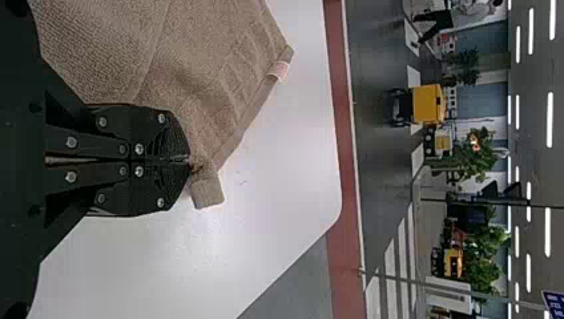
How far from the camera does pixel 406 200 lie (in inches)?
223.84

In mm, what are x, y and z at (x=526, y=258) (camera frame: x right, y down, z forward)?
(7724, 3235, 9223)

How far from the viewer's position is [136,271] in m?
0.22

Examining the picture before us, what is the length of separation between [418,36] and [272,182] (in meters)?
8.65

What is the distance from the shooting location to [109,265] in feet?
0.69

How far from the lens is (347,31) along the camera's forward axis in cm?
299.5

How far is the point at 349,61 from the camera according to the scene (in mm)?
3002

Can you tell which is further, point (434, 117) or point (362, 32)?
point (434, 117)

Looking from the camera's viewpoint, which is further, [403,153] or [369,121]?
[403,153]

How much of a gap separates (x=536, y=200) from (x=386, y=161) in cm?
651.4

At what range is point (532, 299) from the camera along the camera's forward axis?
8.57 meters

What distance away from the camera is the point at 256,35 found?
1.094ft

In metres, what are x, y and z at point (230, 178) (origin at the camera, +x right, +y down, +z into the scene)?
(-0.058, 0.022, 0.305)

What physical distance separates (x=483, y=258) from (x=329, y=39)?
1156.9 centimetres

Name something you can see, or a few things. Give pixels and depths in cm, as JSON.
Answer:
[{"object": "small pale label", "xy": [280, 71], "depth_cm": 35.8}]

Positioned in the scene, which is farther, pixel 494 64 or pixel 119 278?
pixel 494 64

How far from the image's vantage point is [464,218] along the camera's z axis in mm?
12162

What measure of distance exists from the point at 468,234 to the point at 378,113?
10615 millimetres
